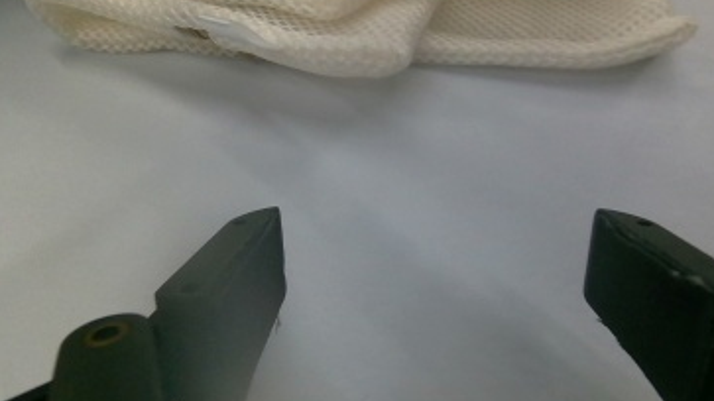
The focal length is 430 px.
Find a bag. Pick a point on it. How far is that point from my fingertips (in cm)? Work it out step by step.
Where the fingertips would meet: pixel (430, 231), depth ≈ 11.2 cm
Bag: pixel (374, 20), depth ≈ 16.9 cm
Ahead = object depth − fingertip depth = 16.9 − 11.2 = 5.7 cm
Right of the fingertips ≈ -1.8 cm
Down from the fingertips ≈ -8.0 cm
Total distance = √(ahead² + right² + down²) = √(5.7² + (-1.8)² + (-8.0)²) = 10.0 cm
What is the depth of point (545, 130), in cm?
16.3
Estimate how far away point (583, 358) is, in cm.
12.2
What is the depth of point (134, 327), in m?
0.062
